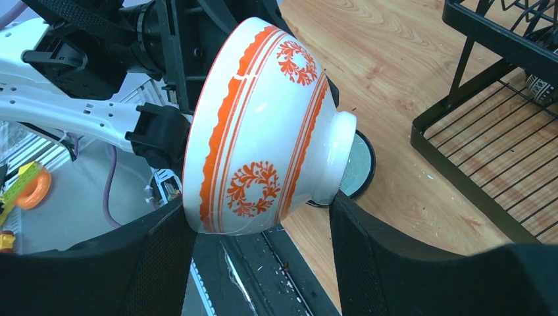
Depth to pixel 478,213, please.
35.5 centimeters
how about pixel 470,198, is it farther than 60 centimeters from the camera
No
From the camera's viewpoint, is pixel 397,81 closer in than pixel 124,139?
No
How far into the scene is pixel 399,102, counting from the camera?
45.8 centimeters
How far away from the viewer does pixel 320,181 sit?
12.6 centimeters
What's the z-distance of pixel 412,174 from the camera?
40.3 centimeters
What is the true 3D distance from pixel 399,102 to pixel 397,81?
4.3 centimeters
